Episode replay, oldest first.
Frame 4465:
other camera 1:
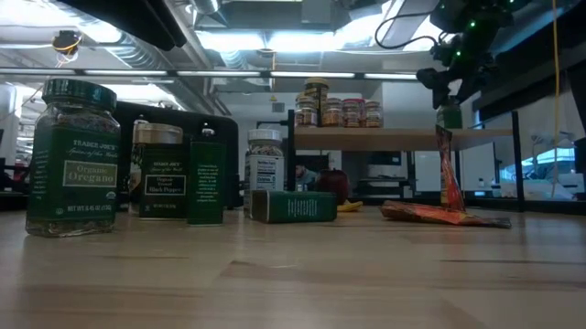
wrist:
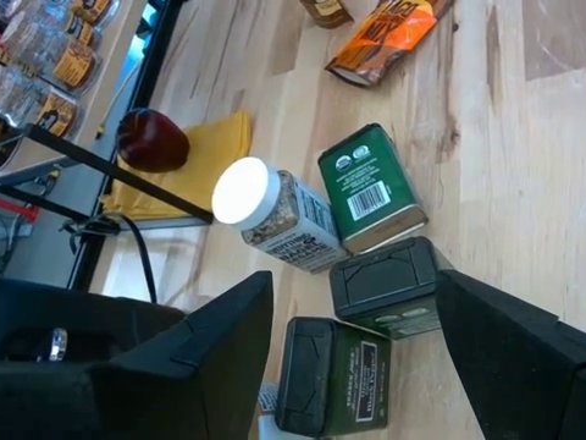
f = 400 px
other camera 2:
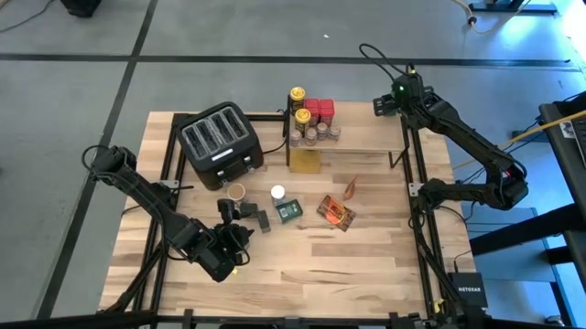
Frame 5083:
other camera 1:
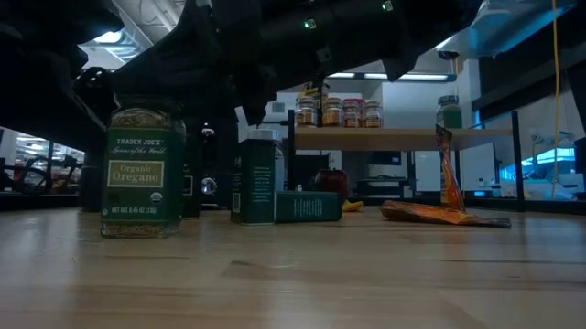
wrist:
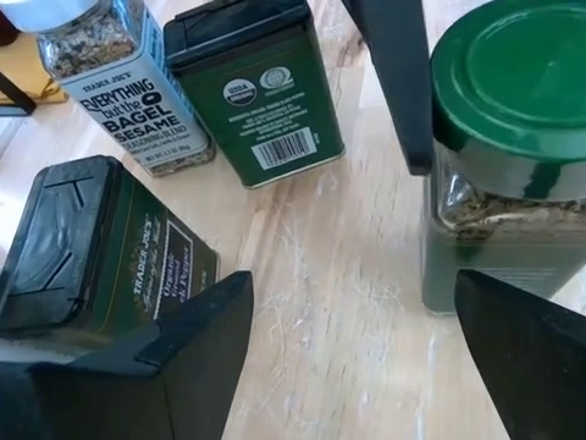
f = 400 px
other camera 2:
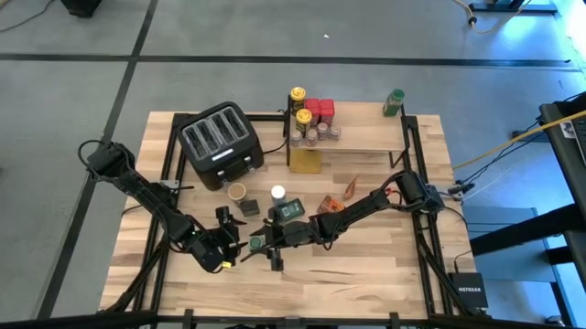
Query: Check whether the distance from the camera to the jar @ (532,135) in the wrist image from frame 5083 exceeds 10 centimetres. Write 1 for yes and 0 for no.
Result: 0
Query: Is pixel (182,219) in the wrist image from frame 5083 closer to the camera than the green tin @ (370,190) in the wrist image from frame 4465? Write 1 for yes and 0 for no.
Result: 1
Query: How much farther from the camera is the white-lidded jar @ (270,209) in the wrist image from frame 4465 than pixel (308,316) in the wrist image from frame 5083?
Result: 6.4 centimetres
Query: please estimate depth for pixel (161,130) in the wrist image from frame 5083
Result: about 20.4 centimetres
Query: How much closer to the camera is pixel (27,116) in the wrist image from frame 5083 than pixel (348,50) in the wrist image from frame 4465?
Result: 6.1 centimetres
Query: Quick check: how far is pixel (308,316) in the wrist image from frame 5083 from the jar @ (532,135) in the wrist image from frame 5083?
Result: about 12.5 centimetres
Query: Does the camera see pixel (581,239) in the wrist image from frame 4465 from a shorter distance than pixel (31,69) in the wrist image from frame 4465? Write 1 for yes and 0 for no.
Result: 1
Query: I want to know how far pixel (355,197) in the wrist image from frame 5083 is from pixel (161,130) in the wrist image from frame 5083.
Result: about 10.4 centimetres
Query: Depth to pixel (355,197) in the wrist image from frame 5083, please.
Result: about 19.5 centimetres
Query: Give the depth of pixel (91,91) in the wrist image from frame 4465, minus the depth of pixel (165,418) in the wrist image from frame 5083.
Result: 26.8 centimetres
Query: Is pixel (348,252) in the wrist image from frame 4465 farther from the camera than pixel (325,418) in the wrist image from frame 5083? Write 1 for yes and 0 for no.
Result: 1
